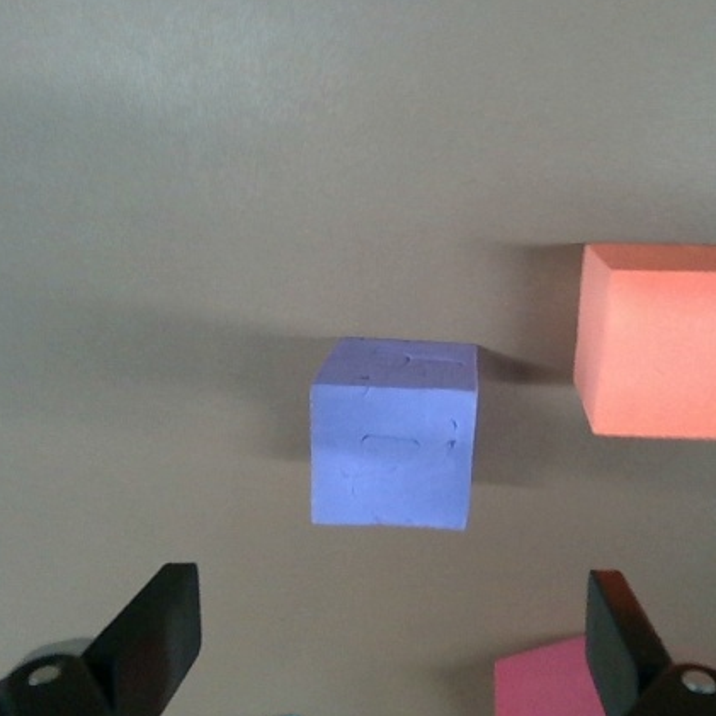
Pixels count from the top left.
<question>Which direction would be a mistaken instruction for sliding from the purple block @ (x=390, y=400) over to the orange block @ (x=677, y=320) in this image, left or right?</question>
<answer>left</answer>
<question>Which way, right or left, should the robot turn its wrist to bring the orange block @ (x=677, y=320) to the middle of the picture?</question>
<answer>right</answer>
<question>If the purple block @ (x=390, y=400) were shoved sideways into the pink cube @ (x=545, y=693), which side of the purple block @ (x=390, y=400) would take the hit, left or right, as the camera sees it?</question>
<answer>right</answer>
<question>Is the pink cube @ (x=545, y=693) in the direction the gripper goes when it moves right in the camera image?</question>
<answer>yes</answer>
